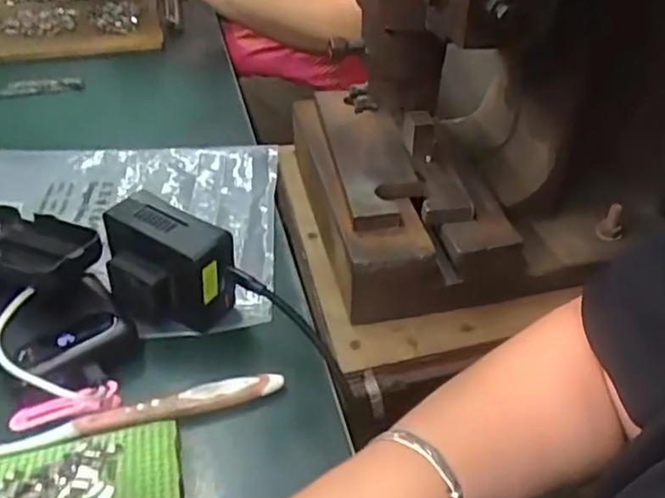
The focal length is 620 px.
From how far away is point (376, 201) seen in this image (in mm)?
444

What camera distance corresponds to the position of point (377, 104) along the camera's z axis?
458 millimetres

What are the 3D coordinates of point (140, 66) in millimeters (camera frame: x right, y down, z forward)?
(-236, -230, 817)

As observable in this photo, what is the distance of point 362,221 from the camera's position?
434mm

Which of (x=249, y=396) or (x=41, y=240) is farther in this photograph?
(x=41, y=240)

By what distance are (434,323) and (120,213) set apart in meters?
0.222

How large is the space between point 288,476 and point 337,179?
0.724ft

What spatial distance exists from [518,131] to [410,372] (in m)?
0.222

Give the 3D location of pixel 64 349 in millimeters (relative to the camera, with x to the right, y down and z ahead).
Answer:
(-157, 60, 402)

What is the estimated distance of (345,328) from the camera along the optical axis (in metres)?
0.445

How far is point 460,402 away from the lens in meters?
0.312

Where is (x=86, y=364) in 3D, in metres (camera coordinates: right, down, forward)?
(-0.144, 0.069, 0.399)

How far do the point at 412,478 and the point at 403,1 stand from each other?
331mm

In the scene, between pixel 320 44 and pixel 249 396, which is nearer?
pixel 249 396

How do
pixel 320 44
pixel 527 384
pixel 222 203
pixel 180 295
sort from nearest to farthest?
1. pixel 527 384
2. pixel 180 295
3. pixel 222 203
4. pixel 320 44

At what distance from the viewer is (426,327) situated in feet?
1.446

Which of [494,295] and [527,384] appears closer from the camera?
[527,384]

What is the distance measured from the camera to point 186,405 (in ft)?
1.245

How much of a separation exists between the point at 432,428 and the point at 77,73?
0.657 metres

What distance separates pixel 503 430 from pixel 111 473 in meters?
0.204

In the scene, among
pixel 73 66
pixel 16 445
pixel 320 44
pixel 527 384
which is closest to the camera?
pixel 527 384

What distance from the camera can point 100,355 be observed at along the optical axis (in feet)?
1.325

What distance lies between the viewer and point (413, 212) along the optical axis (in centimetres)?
46.3
